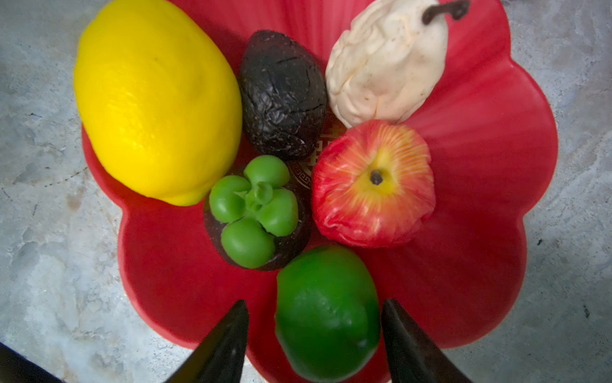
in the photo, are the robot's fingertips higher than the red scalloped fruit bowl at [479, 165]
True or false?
False.

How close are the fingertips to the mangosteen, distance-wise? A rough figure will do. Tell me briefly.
Around 5cm, I'd say.

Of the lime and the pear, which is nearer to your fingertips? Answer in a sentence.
Go with the lime.

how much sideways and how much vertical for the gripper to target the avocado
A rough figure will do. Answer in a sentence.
Shift it 2cm left and 8cm up.

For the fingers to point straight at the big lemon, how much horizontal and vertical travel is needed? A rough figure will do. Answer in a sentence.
Jog 6cm left and 8cm up.

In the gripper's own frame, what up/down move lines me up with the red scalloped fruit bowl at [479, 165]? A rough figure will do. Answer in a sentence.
For the arm to point straight at the red scalloped fruit bowl at [479, 165], its up/down shift in gripper coordinates is 4cm up.

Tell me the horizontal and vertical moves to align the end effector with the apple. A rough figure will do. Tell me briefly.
Needs 3cm right and 4cm up to point at the apple.

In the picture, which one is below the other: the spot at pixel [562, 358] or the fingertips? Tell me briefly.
The spot at pixel [562, 358] appears below the fingertips in the picture.

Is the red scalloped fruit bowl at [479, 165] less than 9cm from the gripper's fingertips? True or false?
false

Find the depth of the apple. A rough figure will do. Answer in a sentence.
I'd say 10cm.

